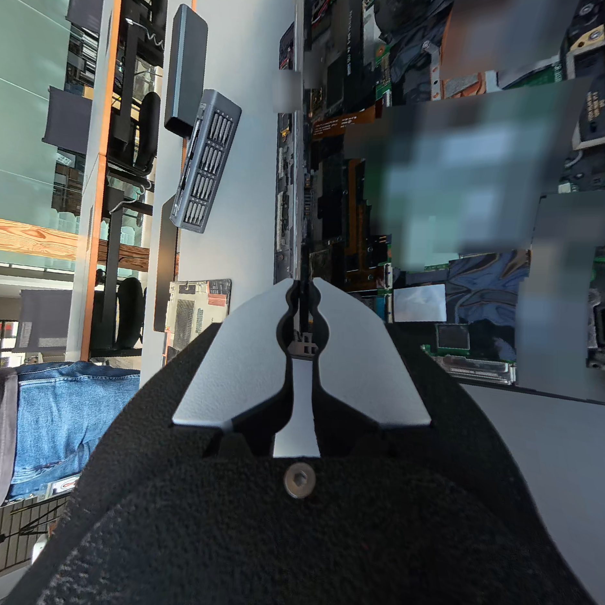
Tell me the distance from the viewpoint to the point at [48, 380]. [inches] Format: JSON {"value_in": 25.1}
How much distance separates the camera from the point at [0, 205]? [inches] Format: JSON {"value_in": 106.5}
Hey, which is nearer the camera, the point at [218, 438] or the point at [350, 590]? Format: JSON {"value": "point at [350, 590]"}
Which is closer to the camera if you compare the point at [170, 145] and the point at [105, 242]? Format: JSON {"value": "point at [170, 145]"}
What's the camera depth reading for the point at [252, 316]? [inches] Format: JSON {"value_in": 3.8}
